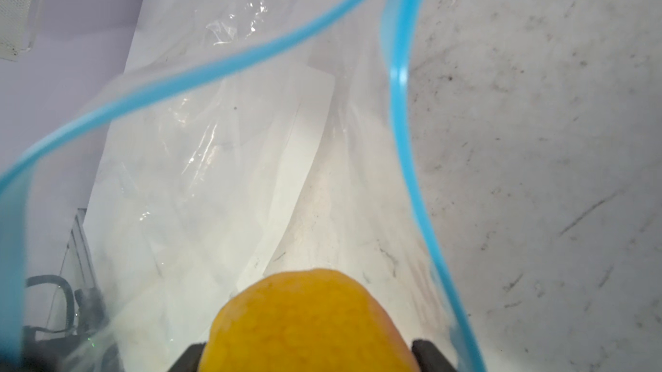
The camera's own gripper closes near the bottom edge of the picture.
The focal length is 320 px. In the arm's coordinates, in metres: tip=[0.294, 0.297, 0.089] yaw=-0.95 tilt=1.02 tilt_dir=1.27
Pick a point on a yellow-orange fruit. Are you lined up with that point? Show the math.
Yellow-orange fruit: at (310, 369)
Spot straight below the gripper: (415, 326)
Offset right in the image ~ 0.022 m (measured in the arm's xy plane; from this camera angle, the point appears left of the landing spot)
Offset up in the image ~ 0.004 m
Image right, in the arm's axes = (cos(yaw), sin(yaw)) = (cos(-0.95), sin(-0.95)) = (0.582, -0.813)
Image up, in the arm's axes = (-sin(yaw), cos(yaw)) = (0.813, 0.582)
Move = offset right * image right + offset up * image up = 0.022 * (0.582, -0.813) + 0.004 * (0.813, 0.582) = (0.016, -0.016) m
Goal = tip + move = (0.294, 0.297) + (0.016, -0.016) = (0.310, 0.281) m
Length of the move = sqrt(0.016**2 + (-0.016)**2) = 0.023 m
Lined up (within 0.02 m)? 0.023 >= 0.02, so no
